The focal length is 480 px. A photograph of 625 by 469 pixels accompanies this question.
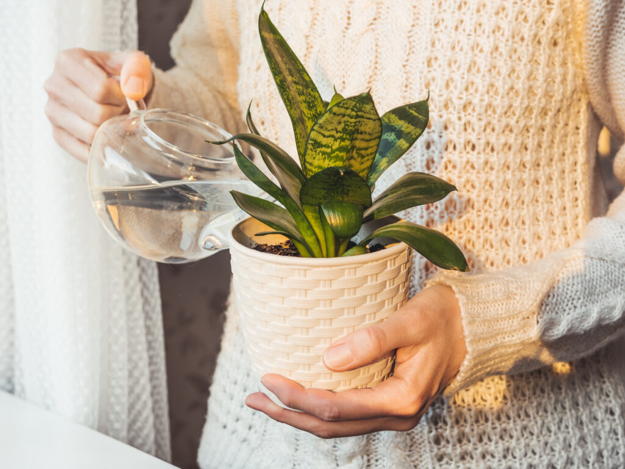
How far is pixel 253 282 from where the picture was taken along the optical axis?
0.32m

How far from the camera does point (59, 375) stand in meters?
0.64

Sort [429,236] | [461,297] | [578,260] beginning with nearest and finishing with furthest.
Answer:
[429,236], [461,297], [578,260]

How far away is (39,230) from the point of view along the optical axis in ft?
2.08

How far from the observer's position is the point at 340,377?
0.33m

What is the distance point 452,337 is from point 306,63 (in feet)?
1.16

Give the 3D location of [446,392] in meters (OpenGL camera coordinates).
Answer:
(0.11, -0.13, -0.41)

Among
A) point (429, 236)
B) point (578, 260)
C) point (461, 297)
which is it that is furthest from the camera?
point (578, 260)

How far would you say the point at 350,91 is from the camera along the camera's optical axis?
21.0 inches

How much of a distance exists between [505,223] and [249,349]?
33 centimetres

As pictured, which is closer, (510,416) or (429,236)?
(429,236)

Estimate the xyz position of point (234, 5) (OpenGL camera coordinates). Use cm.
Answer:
(-11, 32, -69)

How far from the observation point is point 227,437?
65 centimetres

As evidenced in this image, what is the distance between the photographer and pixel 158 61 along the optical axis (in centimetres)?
93

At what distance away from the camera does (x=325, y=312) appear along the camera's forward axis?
0.31 meters

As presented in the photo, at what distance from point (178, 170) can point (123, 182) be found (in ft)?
0.16

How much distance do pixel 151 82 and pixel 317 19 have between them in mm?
213

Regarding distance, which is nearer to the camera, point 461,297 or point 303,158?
point 303,158

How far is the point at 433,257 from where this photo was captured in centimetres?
29

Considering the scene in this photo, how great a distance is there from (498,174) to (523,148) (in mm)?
42

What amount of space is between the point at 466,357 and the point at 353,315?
0.44 ft

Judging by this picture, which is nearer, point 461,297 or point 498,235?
point 461,297

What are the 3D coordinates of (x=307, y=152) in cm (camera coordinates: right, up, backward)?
(0, 5, -29)
